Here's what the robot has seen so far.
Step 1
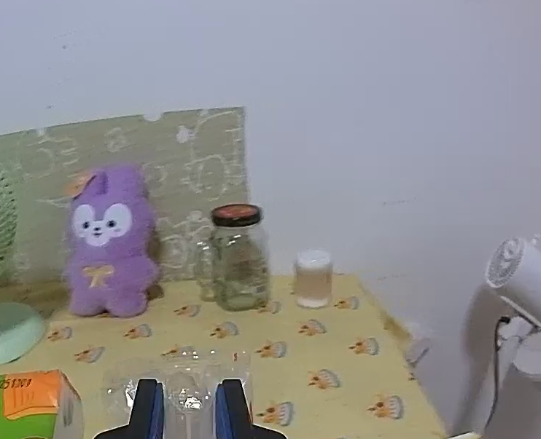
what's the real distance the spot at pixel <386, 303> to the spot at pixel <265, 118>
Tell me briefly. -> About 39.1 cm.
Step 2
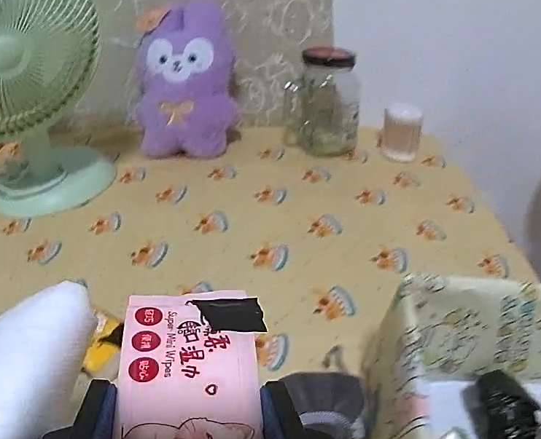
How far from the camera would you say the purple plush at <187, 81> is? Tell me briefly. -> Depth: 56.3 cm.
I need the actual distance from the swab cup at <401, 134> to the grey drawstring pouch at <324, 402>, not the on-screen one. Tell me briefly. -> I'd say 44.0 cm.
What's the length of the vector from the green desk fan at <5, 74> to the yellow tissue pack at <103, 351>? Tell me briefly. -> They're about 28.0 cm apart.
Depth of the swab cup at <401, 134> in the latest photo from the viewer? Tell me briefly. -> 59.8 cm or so.
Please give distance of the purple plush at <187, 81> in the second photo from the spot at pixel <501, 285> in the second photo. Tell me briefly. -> It comes to 45.4 cm.
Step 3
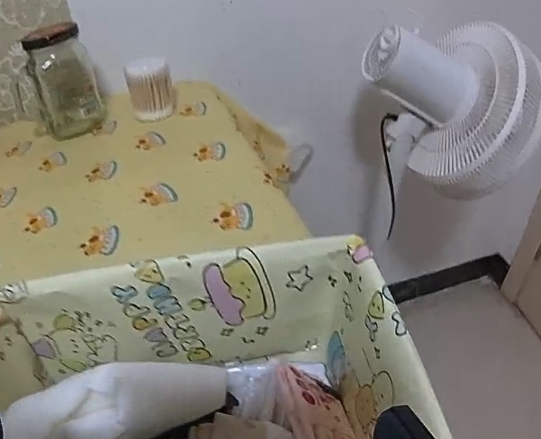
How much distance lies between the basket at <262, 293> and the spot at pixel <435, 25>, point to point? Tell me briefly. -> Around 72.1 cm, point to point.
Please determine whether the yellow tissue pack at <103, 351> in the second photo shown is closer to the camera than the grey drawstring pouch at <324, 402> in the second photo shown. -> no
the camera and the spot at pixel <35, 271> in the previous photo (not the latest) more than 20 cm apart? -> yes
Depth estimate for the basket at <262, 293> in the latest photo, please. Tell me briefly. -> I'd estimate 22.2 cm.
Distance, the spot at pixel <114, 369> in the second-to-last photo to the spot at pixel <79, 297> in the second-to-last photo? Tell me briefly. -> Estimated: 18.3 cm.
